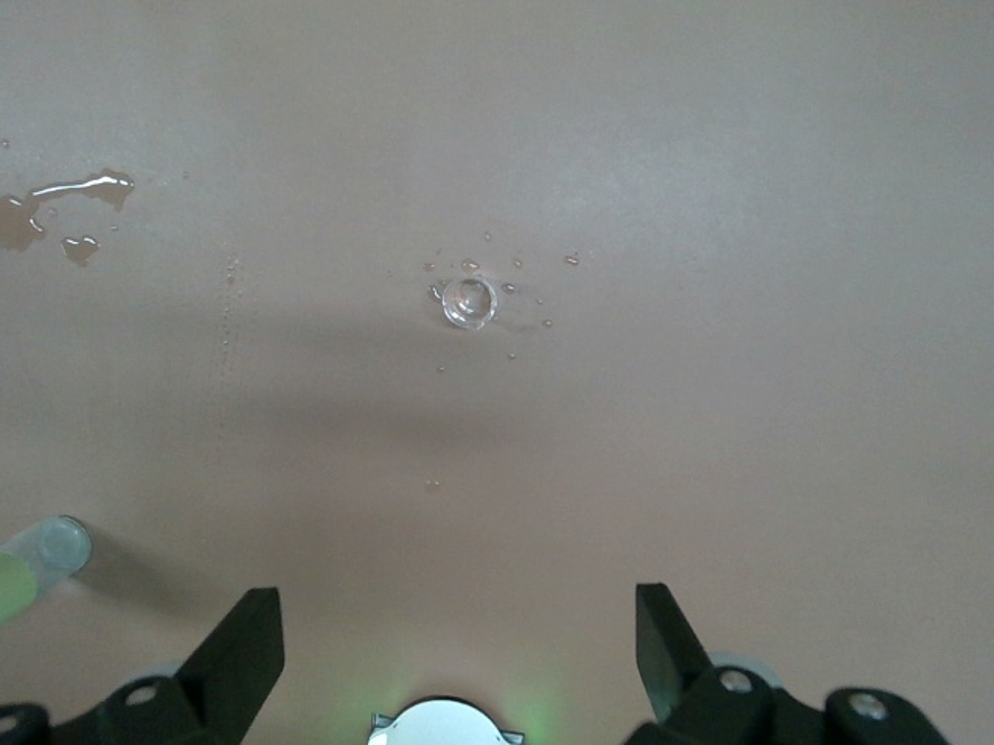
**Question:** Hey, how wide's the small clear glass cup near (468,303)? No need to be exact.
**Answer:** about 57 mm

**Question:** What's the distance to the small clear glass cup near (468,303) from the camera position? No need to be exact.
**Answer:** about 631 mm

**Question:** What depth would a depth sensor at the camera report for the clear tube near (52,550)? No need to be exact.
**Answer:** about 661 mm

